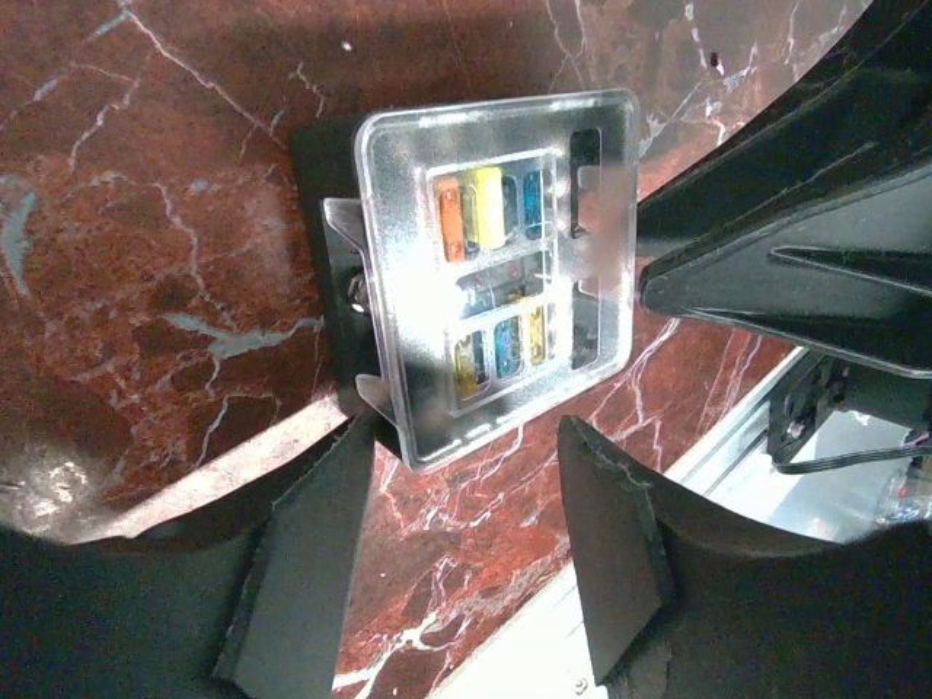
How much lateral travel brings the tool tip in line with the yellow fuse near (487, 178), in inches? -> 0.4 inches right
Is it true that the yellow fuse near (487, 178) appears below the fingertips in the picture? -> no
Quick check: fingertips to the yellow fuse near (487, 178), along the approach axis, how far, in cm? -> approx. 3.2 centimeters
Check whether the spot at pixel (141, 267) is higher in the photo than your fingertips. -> yes
